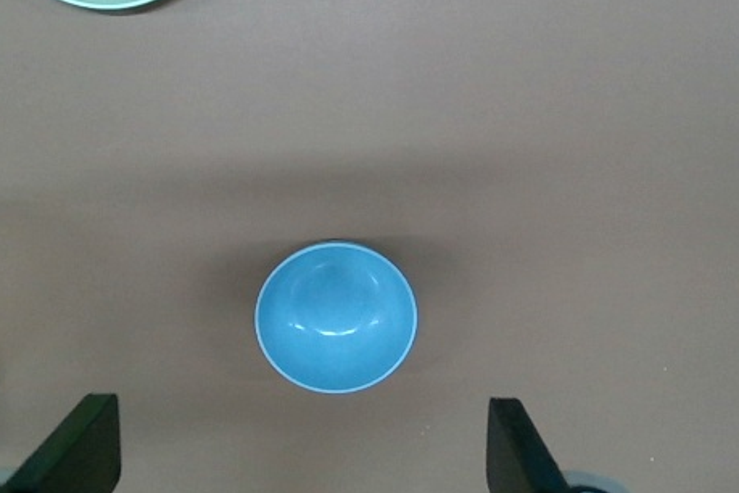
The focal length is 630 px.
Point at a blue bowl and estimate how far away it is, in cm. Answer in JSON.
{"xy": [334, 318], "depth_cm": 56.4}
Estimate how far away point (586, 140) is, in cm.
54.8
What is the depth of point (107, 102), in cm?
52.7
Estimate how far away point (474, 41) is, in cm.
52.7
